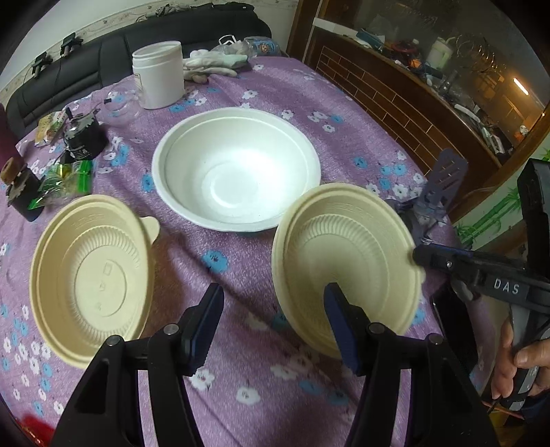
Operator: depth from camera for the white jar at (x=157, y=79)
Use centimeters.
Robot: 22.2
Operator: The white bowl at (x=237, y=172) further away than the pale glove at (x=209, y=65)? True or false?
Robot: False
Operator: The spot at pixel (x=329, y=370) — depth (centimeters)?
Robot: 15.3
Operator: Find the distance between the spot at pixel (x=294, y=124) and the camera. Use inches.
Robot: 10.6
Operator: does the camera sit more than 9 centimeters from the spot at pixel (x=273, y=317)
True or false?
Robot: True
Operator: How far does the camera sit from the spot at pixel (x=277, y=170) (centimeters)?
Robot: 22.0
